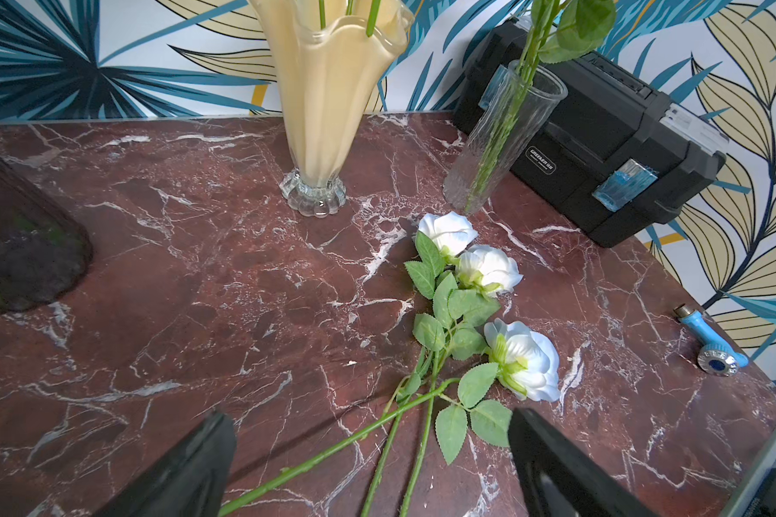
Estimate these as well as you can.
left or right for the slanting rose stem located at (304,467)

left

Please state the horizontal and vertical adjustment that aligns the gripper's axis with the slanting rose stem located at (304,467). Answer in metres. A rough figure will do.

0.06 to the left and 0.19 down

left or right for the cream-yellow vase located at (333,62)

left

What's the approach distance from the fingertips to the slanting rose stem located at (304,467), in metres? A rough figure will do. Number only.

0.09

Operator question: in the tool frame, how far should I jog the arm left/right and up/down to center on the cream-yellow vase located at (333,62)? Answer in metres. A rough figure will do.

0.03 to the left and 0.11 up

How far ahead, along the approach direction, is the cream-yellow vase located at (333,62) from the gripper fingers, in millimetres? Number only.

218

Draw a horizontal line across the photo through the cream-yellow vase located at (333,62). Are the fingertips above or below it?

below

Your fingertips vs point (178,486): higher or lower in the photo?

higher

